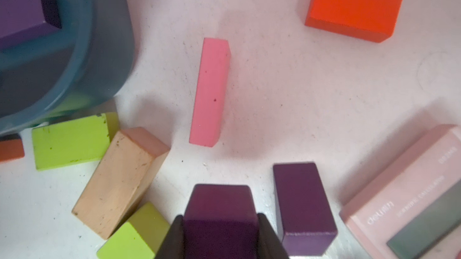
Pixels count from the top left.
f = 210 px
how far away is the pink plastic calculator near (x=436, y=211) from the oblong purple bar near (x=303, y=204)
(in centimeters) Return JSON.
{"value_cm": 7.6}
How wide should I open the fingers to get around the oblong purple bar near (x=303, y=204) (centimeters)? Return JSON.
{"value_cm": 3.2}
